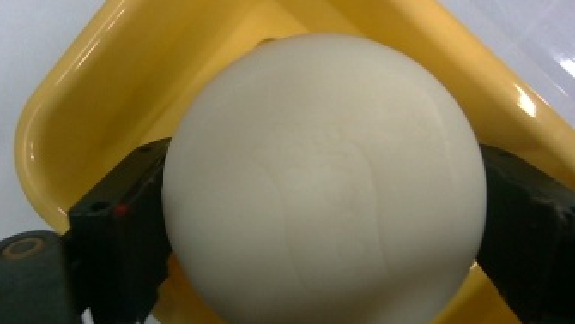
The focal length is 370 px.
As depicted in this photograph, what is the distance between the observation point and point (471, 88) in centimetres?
7.9

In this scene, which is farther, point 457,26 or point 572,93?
point 572,93

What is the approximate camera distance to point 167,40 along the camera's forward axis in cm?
9.3

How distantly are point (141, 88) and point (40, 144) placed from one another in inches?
1.10

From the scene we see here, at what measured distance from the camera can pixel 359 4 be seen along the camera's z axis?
8.3 centimetres

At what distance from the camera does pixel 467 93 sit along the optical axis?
0.267ft

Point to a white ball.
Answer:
(325, 194)

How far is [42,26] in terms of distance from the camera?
0.12 meters

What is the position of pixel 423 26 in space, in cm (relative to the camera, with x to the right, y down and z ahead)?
(2.8, -2.8, 7.5)

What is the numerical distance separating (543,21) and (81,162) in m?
0.14

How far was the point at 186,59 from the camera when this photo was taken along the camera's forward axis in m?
0.10

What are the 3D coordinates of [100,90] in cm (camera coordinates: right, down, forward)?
(-4.5, -1.7, 8.9)

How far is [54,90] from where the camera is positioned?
3.21 inches

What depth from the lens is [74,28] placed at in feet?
0.38

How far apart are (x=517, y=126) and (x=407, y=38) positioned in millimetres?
30

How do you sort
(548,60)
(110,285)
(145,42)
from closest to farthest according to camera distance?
(110,285) → (145,42) → (548,60)

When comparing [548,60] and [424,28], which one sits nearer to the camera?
[424,28]

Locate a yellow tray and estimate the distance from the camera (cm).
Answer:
(93, 74), 8.4 cm
